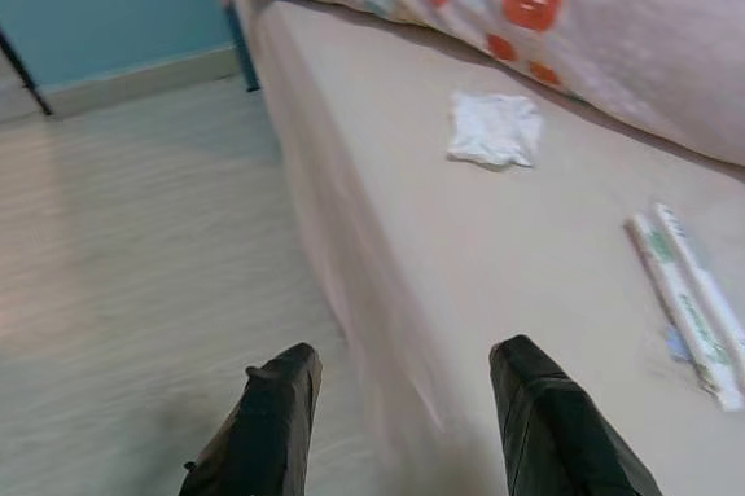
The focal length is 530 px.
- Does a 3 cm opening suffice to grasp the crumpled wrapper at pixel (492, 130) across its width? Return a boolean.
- false
